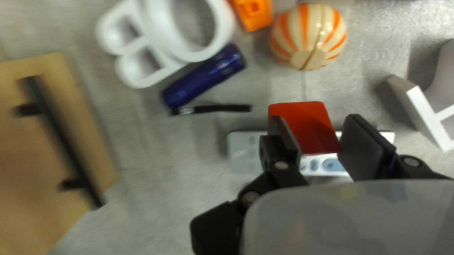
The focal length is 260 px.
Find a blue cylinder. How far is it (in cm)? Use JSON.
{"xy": [203, 78], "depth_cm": 21.5}
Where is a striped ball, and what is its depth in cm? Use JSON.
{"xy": [307, 35], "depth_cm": 16.4}
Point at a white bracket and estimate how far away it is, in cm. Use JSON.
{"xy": [421, 111], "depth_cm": 18.3}
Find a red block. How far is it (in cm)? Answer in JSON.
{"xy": [302, 123], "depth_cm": 16.6}
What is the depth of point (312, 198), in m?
0.078
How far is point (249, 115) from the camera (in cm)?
24.7
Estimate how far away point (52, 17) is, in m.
0.237
